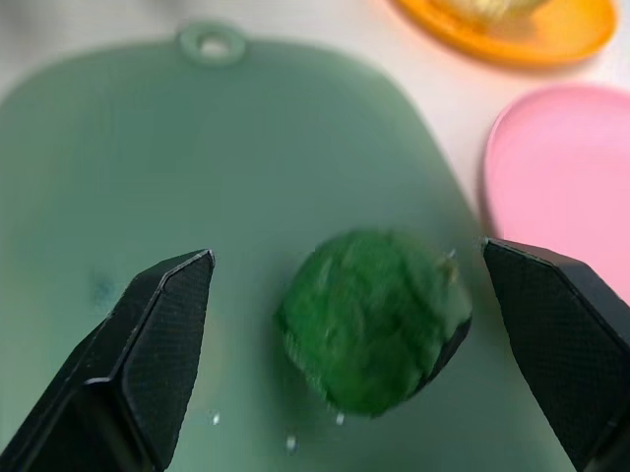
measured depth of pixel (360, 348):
10 cm
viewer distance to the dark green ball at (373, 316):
10 cm
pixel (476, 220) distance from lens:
19 cm
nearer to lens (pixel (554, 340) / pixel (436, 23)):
Pixel (554, 340)
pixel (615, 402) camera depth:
6 cm
